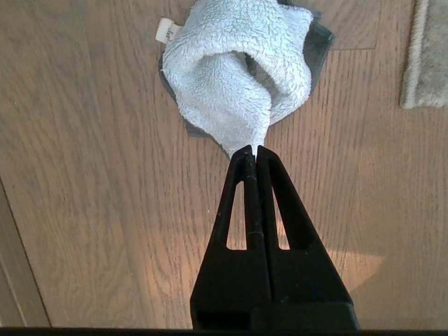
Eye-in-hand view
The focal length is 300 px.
(1) If I'm looking through this camera, how far away is the cloth @ x=232, y=70? [millimeters] No need to be exact.
Solution: 204 mm.
(2) Of point x=139, y=302 and point x=147, y=149, which lies nearer to the camera?
Solution: Point x=147, y=149.
(3) Tell me the distance from the viewpoint to point x=195, y=94. [millimeters] No need to be exact.
Solution: 231 mm.
(4) Kindly provide the distance between point x=24, y=296 and point x=195, y=94. [millimeters] No need to be exact.
Solution: 304 mm.
